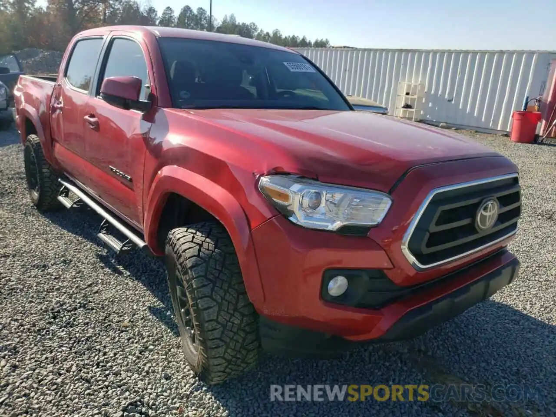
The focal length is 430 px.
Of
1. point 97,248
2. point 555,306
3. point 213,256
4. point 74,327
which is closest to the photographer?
point 213,256

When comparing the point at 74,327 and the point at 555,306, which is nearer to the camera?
the point at 74,327

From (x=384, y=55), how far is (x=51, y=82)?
46.4 feet

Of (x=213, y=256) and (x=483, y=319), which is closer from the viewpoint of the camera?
(x=213, y=256)

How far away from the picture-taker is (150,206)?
99.1 inches

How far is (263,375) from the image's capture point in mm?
2396

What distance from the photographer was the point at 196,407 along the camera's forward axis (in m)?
2.14

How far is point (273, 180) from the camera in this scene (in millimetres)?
1803

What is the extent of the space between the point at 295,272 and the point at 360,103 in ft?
18.1

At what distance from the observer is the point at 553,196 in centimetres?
652

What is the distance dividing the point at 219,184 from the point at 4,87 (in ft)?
34.9

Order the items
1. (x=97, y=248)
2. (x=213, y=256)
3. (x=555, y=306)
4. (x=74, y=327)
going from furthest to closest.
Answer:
1. (x=97, y=248)
2. (x=555, y=306)
3. (x=74, y=327)
4. (x=213, y=256)

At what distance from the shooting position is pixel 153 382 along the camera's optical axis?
2291 millimetres

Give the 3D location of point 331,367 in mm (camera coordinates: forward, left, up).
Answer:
(2494, -314, -929)

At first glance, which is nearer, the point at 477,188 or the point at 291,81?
the point at 477,188

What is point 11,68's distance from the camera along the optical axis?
12328 millimetres

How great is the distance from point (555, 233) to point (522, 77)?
1059 centimetres

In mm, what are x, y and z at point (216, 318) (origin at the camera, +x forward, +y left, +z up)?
(2035, 296, -526)

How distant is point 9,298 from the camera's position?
3.02m

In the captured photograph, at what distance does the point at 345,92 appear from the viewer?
17.5m

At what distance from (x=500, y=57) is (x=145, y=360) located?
14811 millimetres

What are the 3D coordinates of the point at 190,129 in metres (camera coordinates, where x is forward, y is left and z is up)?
(2.29, 0.47, 0.43)

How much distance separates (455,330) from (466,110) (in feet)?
44.9
